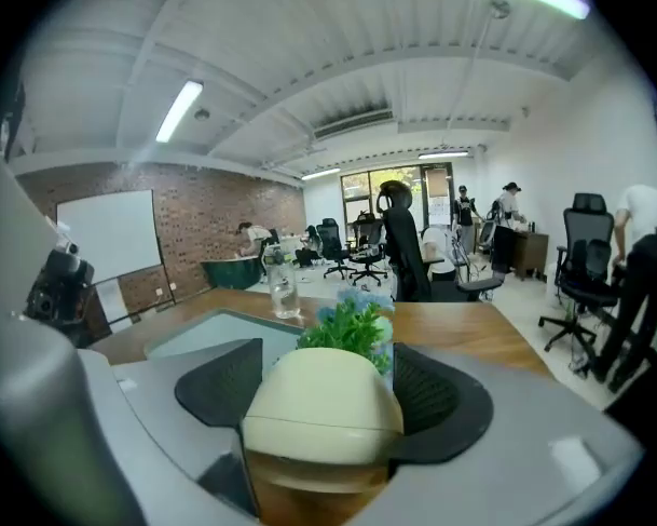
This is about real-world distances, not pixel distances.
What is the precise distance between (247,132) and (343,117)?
179.3 centimetres

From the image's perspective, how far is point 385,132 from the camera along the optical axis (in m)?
2.403

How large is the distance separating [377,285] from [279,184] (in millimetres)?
4139

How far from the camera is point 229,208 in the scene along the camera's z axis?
3129mm

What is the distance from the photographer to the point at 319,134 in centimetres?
248.9

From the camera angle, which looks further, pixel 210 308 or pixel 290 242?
pixel 290 242

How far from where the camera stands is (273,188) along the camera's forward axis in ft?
14.193

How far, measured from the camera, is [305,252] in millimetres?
4127

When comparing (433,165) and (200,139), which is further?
(433,165)

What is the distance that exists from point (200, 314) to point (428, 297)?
3.052ft

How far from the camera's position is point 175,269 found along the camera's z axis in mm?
2174

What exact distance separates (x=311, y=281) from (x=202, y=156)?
11.012ft

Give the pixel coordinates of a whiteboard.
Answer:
(111,239)

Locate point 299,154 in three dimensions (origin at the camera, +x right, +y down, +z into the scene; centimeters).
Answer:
(-68.0, -255.8, 340.4)

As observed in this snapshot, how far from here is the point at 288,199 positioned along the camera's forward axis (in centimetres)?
494.6

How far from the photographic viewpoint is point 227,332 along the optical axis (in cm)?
32.3

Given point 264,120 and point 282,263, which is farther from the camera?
point 264,120

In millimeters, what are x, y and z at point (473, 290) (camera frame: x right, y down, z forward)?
(648, 119, 585)
